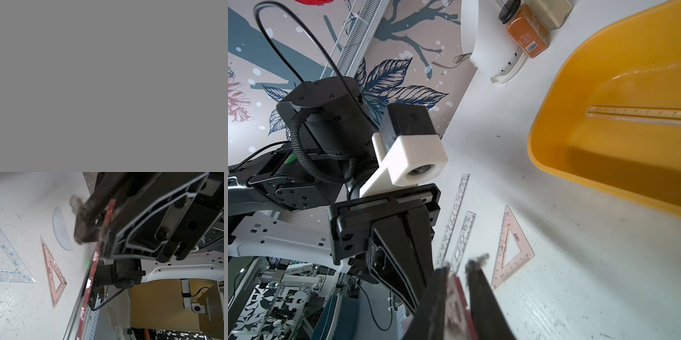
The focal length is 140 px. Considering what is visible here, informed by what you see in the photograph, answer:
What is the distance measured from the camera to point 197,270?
0.405m

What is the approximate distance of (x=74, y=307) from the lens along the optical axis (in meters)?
0.327

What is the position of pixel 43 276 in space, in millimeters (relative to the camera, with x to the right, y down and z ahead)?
(-132, 36, 245)

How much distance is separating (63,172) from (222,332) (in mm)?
745

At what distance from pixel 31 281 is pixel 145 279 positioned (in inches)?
12.00

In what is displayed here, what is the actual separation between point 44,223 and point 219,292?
0.648 metres

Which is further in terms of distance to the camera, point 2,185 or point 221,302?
point 221,302

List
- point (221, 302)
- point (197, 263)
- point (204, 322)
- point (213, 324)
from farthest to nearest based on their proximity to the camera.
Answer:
point (204, 322)
point (213, 324)
point (221, 302)
point (197, 263)

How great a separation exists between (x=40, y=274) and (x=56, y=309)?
7.9 cm

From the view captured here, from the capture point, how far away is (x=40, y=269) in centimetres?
24.0

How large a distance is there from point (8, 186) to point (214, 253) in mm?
465

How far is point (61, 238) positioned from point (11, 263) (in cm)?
15.1

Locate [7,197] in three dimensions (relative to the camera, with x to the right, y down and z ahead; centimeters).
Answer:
(-16.7, -8.9, 19.8)

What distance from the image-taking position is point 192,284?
0.800 metres

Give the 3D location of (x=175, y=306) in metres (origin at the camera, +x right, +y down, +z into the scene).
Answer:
(0.405, 0.326, 1.051)

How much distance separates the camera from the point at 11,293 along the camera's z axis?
0.175m

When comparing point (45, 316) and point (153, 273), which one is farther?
point (153, 273)

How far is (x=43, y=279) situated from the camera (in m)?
0.243

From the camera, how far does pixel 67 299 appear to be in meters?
0.304

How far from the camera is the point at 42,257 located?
0.827ft

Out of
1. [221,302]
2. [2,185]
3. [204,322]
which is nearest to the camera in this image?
[2,185]

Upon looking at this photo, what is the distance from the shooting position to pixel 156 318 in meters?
1.095

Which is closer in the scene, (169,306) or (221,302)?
(221,302)
